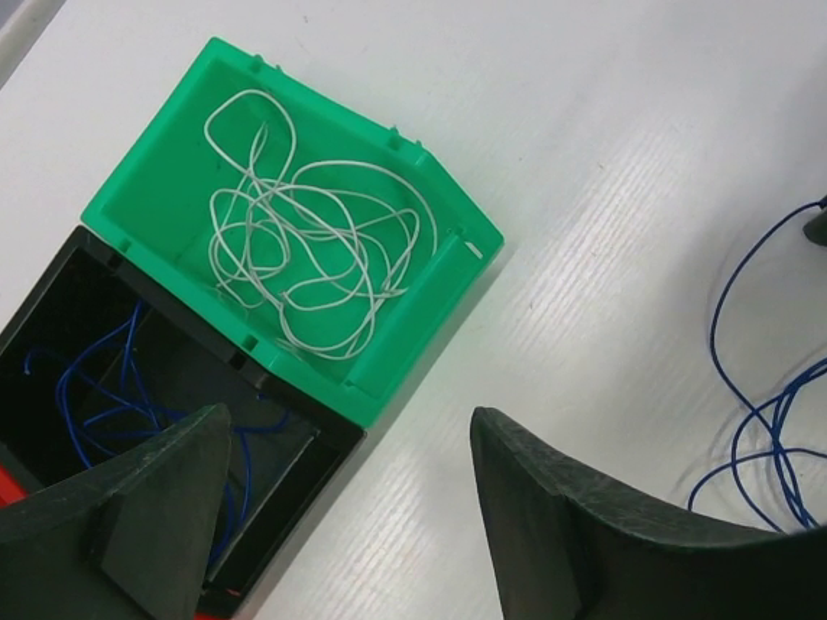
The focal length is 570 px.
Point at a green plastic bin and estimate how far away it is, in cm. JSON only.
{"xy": [151, 210], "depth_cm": 30.7}
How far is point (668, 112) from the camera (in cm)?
29.8
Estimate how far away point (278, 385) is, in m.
0.25
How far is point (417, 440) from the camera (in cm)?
30.4
